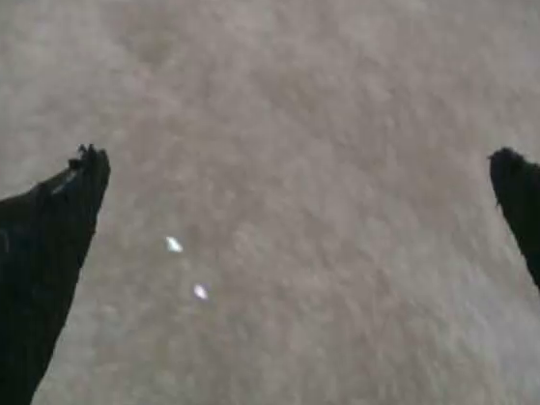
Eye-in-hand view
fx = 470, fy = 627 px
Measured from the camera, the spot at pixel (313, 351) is 29.1 centimetres away.
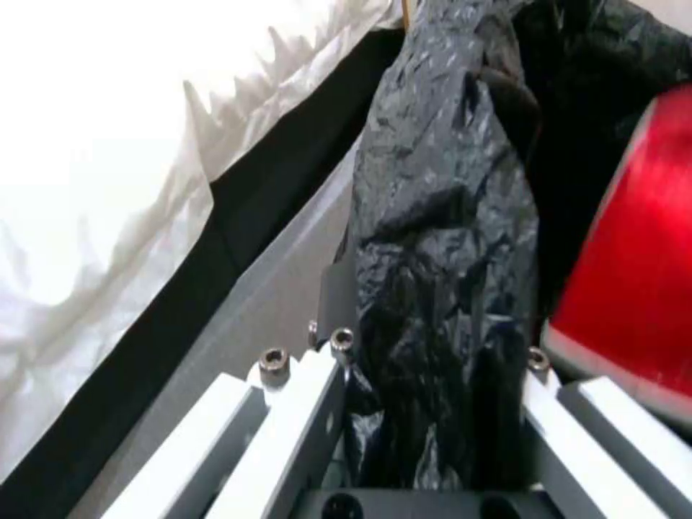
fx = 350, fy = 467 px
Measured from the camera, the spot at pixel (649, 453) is 6.5 centimetres away.
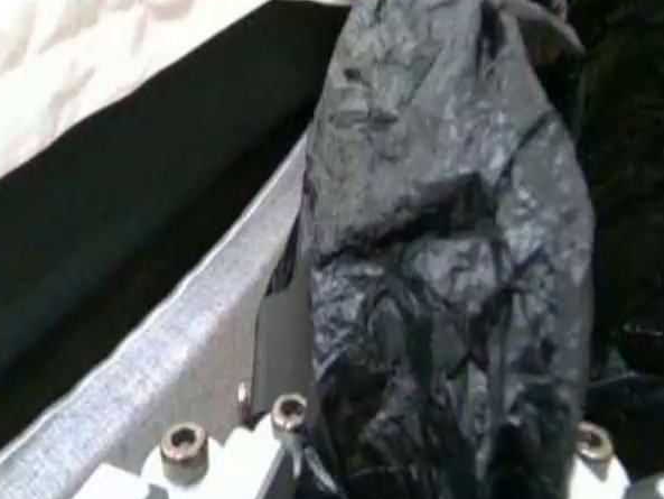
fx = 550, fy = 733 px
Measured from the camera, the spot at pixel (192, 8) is 36.3 centimetres away.
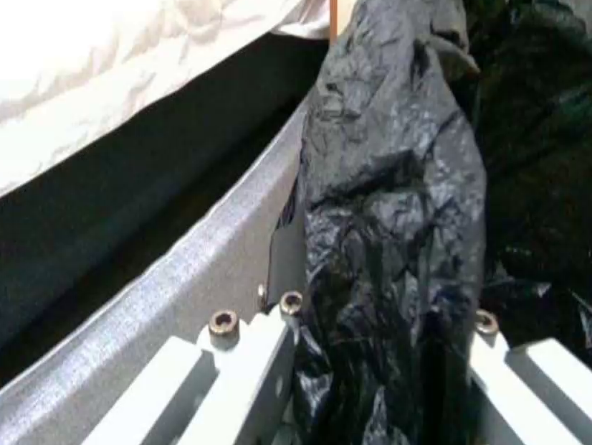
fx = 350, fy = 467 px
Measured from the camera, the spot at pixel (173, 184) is 42.0 centimetres away.
